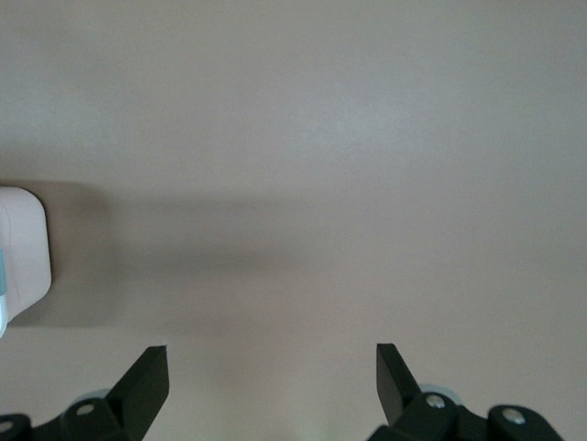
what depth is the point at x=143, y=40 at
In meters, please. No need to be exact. Maybe 0.54m.
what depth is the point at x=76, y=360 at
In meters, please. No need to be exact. Maybe 0.64m.
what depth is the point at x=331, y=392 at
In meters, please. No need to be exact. Maybe 0.64m.
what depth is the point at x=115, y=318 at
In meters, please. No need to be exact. Maybe 0.62m.
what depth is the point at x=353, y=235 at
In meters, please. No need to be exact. Maybe 0.59m.
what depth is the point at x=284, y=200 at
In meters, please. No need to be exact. Maybe 0.58m.
